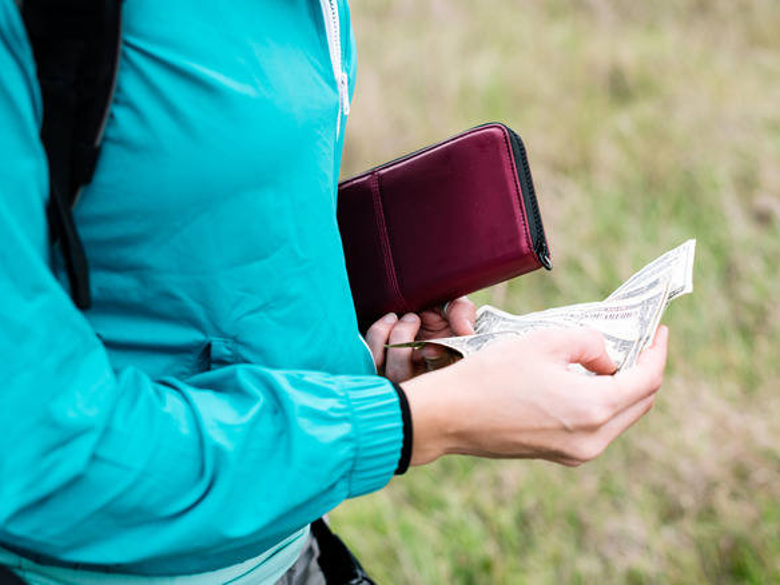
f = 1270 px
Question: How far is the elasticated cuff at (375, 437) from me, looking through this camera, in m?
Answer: 0.547 m, roughly.

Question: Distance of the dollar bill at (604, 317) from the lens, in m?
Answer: The depth is 0.699 m.

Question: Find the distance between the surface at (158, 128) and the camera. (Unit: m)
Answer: It's roughly 0.516 m from the lens.

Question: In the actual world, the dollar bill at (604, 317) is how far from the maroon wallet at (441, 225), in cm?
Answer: I get 10.3 cm.

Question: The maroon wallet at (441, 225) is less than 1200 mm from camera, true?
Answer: yes

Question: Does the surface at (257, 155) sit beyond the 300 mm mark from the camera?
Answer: yes

